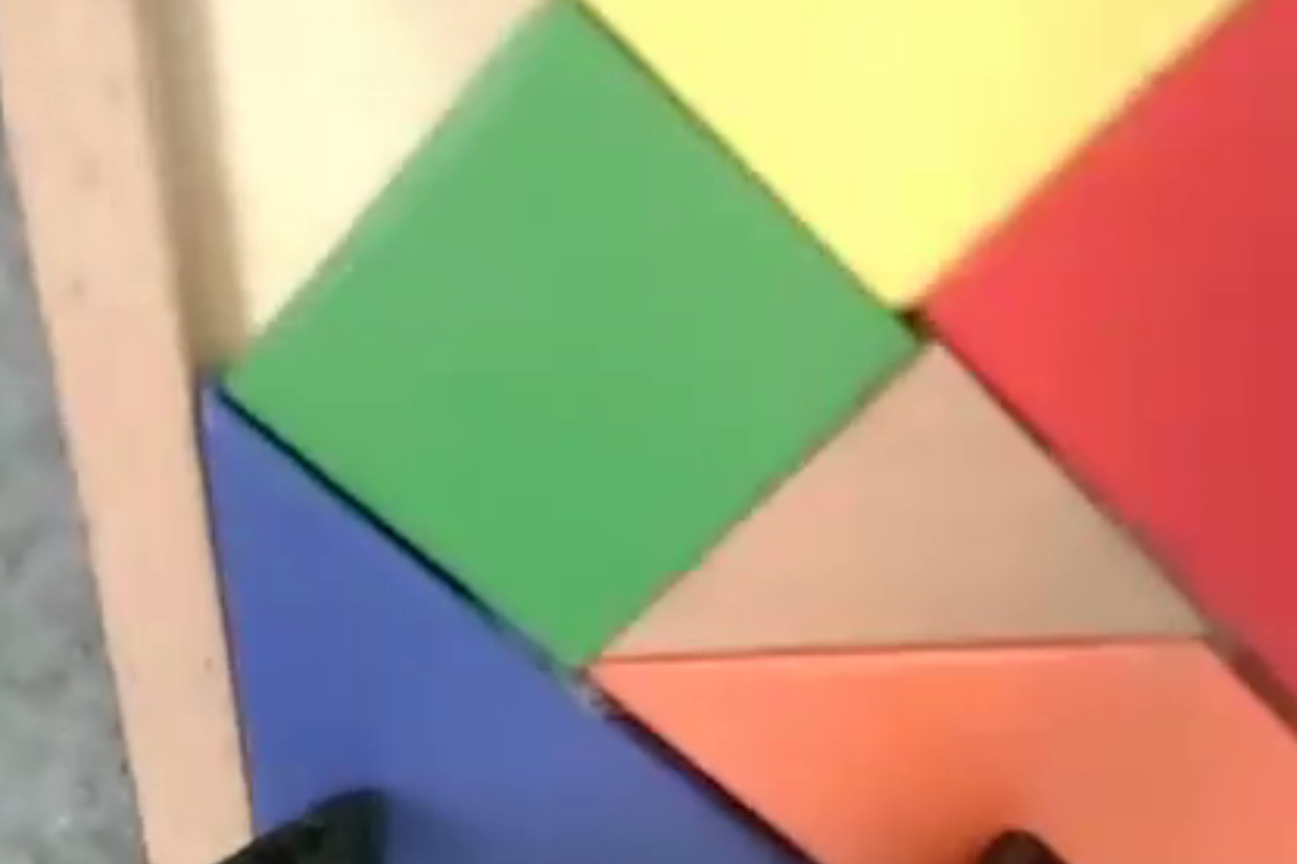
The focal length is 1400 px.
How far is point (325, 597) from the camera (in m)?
0.112
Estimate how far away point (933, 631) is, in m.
0.112
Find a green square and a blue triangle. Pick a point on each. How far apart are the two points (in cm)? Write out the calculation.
Green square: pixel (562, 325), depth ≈ 10.1 cm
Blue triangle: pixel (425, 731), depth ≈ 11.8 cm
Difference in the image plane ≈ 3.2 cm
Depth difference = 11.8 - 10.1 = 1.7 cm
Total distance = sqrt(difference in the image plane^2 + depth difference^2) = sqrt(3.2^2 + 1.7^2) = 3.6 cm
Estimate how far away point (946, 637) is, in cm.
11.3
